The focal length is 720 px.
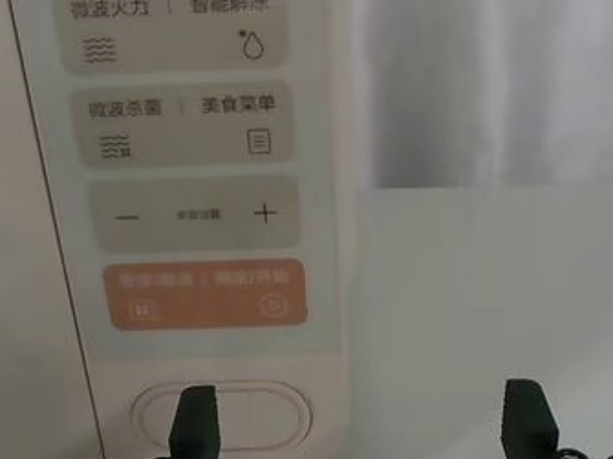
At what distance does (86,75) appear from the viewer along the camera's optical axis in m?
0.186

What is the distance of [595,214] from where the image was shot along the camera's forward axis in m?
0.438

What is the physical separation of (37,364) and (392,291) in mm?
193

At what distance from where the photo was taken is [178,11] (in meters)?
0.177

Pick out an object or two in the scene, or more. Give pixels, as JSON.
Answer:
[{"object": "button", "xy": [227, 414]}]

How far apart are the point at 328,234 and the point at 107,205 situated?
0.063m

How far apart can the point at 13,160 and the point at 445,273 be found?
0.817 feet

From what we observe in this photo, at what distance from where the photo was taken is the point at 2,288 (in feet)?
0.715

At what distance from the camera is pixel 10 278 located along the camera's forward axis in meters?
0.216

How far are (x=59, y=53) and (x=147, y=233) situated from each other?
5.5 cm

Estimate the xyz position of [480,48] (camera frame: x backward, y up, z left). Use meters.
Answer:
(-0.522, 0.135, -0.129)

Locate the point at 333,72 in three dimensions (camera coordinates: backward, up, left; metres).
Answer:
(-0.185, 0.041, -0.007)

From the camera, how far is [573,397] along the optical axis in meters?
0.301

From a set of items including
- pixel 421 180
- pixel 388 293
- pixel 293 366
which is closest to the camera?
pixel 293 366

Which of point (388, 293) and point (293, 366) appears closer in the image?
point (293, 366)

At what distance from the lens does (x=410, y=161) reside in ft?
1.869

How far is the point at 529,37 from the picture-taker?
1.691ft

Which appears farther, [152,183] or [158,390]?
[158,390]
